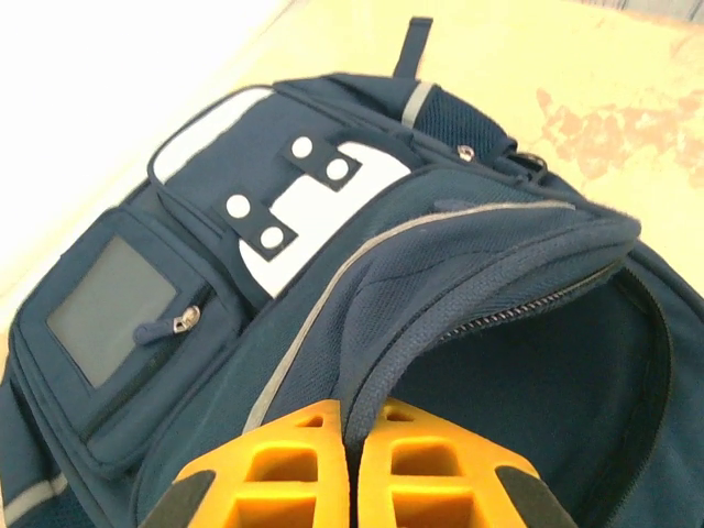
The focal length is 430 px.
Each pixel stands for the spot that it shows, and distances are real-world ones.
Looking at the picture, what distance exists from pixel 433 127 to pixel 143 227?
8.62 inches

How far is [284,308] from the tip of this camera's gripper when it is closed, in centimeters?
13.8

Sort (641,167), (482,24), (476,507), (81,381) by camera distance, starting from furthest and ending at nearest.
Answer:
(482,24)
(641,167)
(81,381)
(476,507)

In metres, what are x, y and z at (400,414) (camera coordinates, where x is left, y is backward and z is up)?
(-0.010, -0.080, -0.029)

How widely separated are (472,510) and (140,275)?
0.885ft

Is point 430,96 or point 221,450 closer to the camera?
point 221,450

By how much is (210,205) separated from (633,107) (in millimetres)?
390

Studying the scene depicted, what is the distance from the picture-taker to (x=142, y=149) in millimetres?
480

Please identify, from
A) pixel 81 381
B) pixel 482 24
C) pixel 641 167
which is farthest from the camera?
pixel 482 24

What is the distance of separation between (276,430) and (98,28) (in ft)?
1.491

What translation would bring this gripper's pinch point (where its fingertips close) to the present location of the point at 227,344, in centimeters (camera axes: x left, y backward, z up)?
(6.8, -14.6, -1.3)

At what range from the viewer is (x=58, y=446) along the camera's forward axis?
0.242m

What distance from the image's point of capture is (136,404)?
0.241 meters

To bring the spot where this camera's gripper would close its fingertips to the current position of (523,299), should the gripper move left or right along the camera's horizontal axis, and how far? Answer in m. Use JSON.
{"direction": "right", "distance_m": 0.035}

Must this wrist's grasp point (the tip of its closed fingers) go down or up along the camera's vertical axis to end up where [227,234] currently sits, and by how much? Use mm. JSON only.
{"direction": "up", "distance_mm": 50}

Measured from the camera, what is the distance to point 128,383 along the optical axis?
25.1 cm

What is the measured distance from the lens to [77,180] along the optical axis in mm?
424

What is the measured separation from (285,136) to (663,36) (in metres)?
0.417

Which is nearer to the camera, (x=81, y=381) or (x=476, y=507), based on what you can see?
(x=476, y=507)

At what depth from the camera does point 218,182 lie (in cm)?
28.6

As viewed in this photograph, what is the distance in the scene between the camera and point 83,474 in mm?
231

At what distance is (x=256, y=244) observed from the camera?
257mm

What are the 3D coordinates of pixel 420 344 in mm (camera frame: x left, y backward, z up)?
(-13, -75, -15)

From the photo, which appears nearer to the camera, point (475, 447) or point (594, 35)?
point (475, 447)

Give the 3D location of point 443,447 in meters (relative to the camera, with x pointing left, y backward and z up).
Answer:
(-0.016, -0.070, -0.031)

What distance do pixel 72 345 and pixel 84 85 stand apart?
0.262m

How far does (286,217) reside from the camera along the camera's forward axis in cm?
26.5
